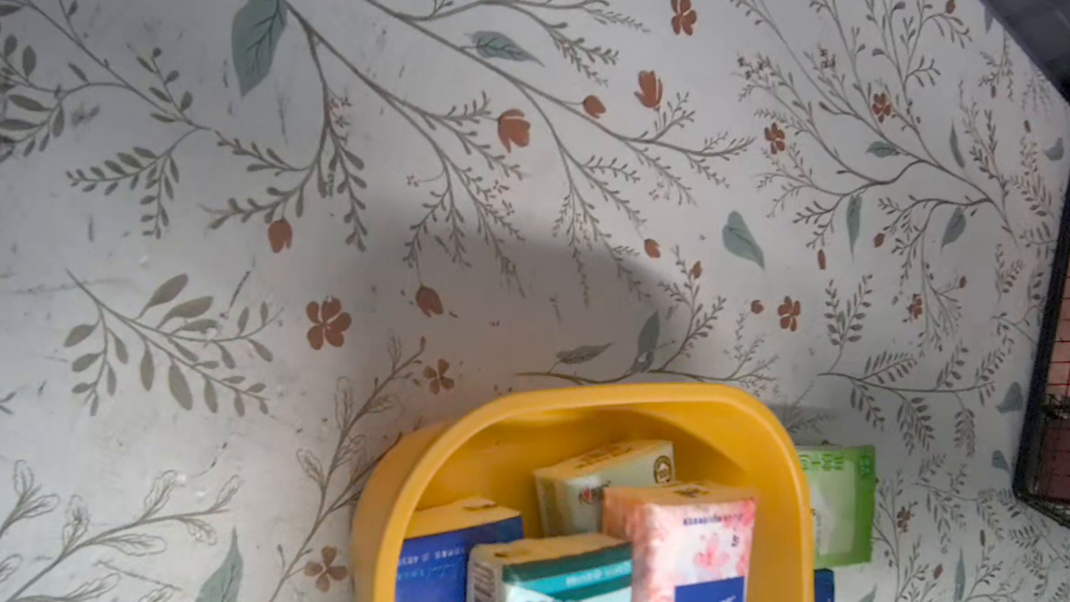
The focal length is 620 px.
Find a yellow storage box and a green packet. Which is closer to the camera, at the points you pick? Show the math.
Yellow storage box: at (568, 430), depth: about 24.0 cm
Green packet: at (838, 468), depth: about 27.9 cm
Comparison: 24.0 < 27.9
Answer: yellow storage box
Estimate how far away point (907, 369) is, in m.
0.346
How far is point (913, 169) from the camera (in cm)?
34.8
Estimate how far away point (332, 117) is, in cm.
21.0
